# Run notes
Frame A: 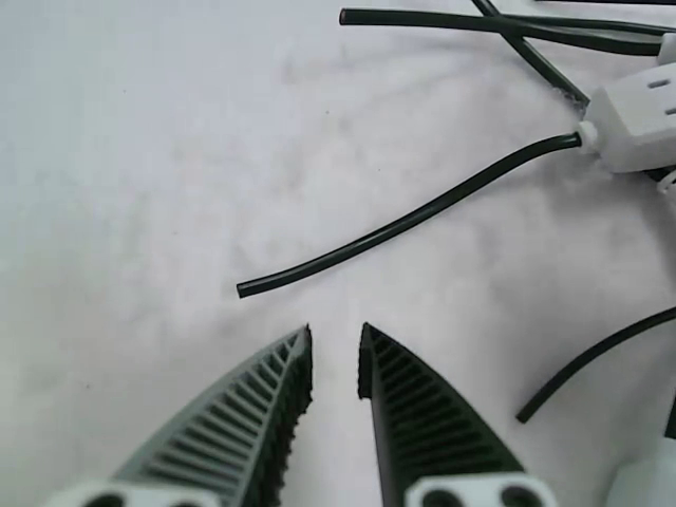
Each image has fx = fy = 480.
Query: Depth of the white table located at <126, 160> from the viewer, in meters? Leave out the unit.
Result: 0.169
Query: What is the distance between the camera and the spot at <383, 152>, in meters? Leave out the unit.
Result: 0.161
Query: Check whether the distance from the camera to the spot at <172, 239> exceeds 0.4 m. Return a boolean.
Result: False
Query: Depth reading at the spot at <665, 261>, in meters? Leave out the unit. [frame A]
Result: 0.145
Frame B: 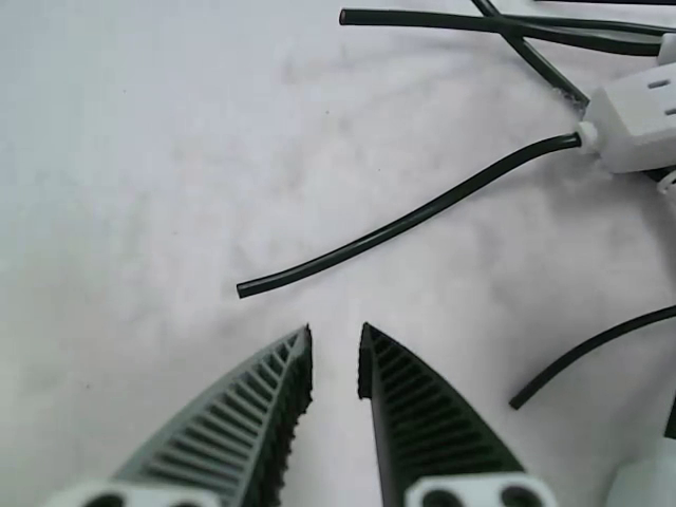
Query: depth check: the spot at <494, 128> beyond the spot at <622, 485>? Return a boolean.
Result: True
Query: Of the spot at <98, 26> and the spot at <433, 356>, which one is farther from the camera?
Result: spot at <98, 26>
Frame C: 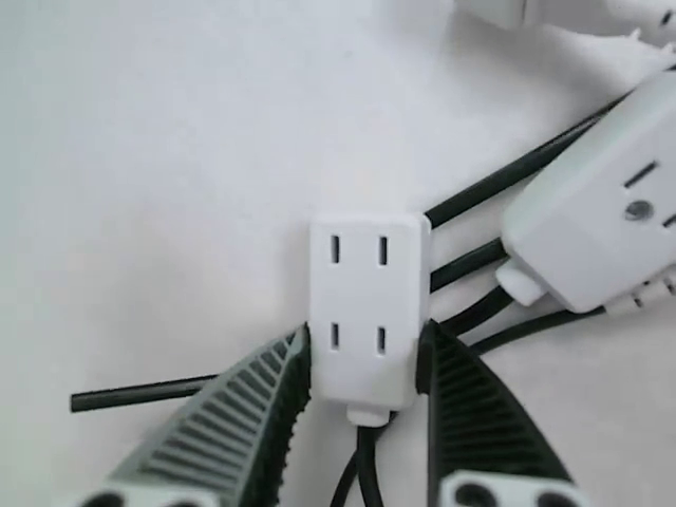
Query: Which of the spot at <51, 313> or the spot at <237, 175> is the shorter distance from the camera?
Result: spot at <237, 175>
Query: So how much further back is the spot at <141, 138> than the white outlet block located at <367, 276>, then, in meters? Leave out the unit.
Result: 0.022
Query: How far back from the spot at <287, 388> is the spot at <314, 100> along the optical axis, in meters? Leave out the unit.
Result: 0.024
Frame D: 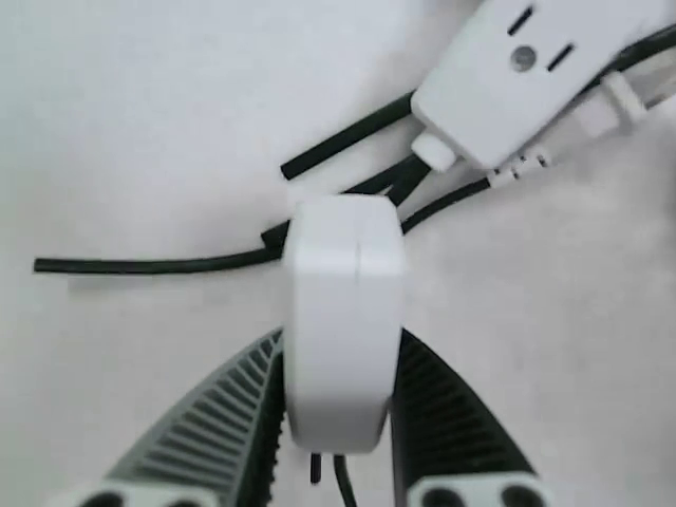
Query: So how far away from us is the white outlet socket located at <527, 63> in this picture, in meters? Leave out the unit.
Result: 0.097
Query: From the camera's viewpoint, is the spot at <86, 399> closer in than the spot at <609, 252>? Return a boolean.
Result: False
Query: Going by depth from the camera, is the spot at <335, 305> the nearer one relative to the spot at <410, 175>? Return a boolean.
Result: True
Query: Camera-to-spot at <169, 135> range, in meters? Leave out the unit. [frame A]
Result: 0.170
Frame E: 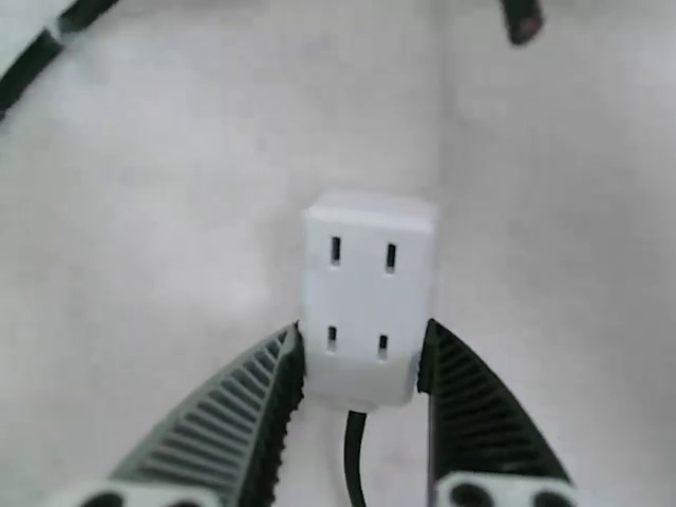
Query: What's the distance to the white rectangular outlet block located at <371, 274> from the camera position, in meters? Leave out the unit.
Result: 0.105
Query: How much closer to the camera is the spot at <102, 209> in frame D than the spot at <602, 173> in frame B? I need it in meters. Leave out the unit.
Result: 0.020
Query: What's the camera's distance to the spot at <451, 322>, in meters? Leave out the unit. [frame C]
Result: 0.127
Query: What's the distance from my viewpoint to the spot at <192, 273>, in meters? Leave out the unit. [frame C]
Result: 0.146
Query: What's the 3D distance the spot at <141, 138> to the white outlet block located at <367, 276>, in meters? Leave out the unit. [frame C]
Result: 0.079
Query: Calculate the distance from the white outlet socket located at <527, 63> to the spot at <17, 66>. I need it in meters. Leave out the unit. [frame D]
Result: 0.121
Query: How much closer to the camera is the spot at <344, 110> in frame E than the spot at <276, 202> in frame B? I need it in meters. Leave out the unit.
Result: 0.059
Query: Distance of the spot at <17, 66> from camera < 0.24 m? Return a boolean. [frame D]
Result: True
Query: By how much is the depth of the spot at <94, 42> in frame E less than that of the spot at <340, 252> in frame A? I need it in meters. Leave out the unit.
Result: 0.054
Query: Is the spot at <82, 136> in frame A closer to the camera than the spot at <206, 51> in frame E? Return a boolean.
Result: False
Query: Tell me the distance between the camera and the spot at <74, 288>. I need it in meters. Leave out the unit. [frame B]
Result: 0.158
